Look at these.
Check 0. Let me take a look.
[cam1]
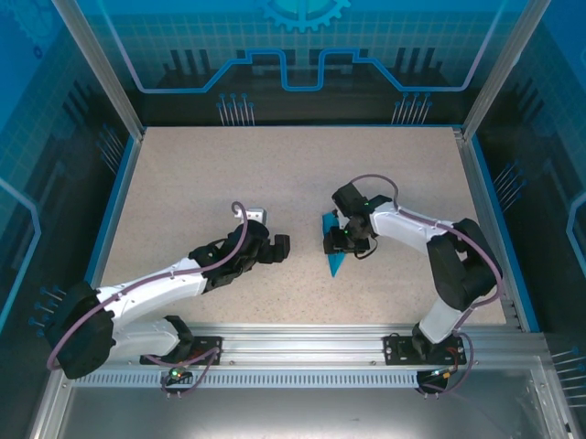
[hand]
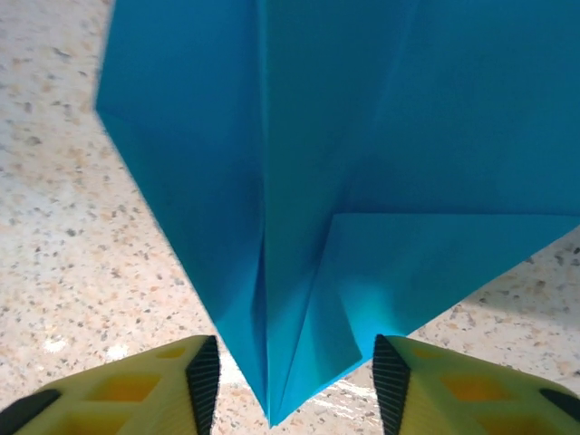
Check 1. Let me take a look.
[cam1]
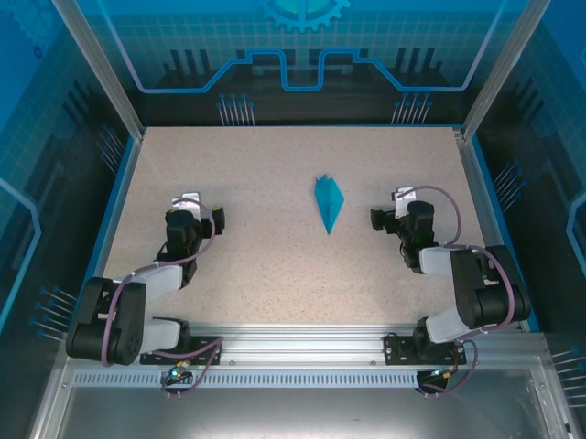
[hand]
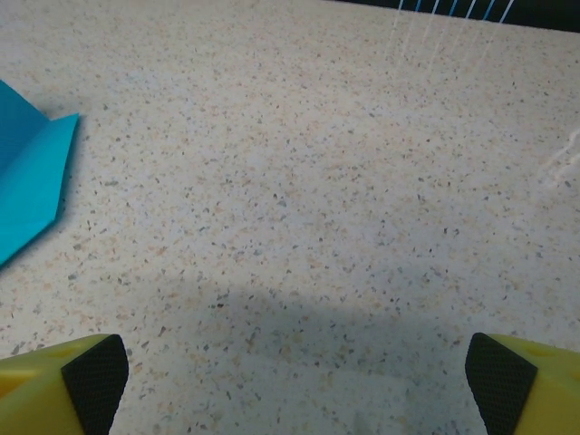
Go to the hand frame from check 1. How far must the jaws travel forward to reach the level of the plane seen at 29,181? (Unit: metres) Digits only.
0.117

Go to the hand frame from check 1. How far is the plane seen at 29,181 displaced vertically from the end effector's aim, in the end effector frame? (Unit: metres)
0.005 up

